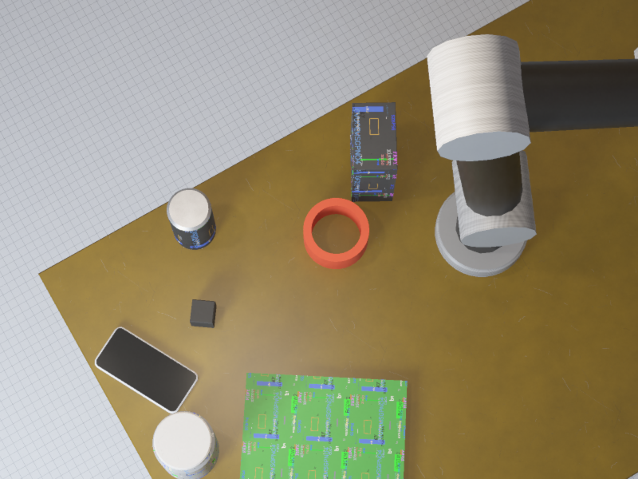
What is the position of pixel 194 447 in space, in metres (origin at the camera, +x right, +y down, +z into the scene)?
(-0.177, 0.295, 2.246)

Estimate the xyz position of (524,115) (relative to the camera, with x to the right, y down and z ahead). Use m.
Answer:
(0.235, -0.142, 1.810)

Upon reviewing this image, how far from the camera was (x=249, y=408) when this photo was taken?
2373mm

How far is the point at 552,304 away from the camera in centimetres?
242.7

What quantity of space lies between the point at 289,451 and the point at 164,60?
1152 millimetres

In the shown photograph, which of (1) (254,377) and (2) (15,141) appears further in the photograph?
(2) (15,141)

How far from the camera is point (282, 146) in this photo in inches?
98.05

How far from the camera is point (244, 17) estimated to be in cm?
326.8

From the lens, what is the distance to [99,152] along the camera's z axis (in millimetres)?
3194

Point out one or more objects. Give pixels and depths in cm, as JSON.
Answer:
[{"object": "box", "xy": [373, 152], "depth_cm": 231.0}]

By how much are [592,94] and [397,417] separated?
694 mm

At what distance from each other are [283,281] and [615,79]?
0.73 meters

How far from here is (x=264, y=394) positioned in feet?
7.80

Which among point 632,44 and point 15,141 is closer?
point 632,44

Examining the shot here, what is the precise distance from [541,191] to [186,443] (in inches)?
27.01

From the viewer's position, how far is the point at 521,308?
7.956 ft

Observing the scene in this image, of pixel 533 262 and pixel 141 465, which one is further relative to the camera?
pixel 141 465

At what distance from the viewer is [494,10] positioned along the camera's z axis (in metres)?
3.27
